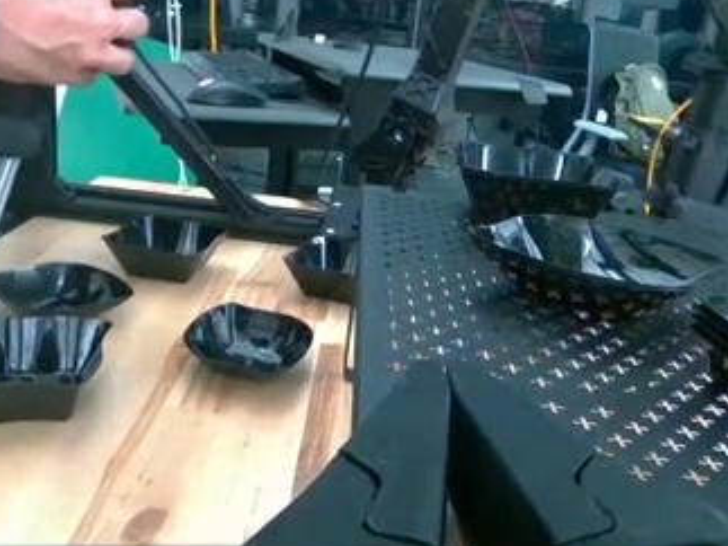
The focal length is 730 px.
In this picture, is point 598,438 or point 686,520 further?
point 598,438

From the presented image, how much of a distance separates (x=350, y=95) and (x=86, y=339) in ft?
2.711

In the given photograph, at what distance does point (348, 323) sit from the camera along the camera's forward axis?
1.943 ft

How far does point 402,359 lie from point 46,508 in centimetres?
22.0

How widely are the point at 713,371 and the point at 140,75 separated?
61.7 cm

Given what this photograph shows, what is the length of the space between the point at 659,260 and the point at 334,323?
329mm

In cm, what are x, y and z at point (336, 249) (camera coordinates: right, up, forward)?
(-2.6, 2.3, 71.2)

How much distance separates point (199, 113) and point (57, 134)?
386 millimetres

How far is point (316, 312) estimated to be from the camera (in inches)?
23.81

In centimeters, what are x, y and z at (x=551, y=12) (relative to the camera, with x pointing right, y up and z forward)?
(88.6, 123.0, 340.1)

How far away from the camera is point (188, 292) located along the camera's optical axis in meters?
0.617

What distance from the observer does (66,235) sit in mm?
709

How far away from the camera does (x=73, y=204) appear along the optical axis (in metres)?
0.762

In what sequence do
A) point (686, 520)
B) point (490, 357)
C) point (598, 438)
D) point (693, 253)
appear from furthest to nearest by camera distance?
1. point (693, 253)
2. point (490, 357)
3. point (598, 438)
4. point (686, 520)

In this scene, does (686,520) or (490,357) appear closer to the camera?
(686,520)

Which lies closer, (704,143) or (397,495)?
(397,495)

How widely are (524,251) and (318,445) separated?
0.194m

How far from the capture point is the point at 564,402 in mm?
225

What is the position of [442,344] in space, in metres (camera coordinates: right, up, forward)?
(0.028, -0.025, 0.254)

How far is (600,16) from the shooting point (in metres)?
3.319

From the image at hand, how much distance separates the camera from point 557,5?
11.106ft

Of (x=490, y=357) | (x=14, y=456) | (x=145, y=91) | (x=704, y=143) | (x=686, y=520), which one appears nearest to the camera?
(x=686, y=520)

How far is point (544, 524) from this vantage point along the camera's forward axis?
6.0 centimetres
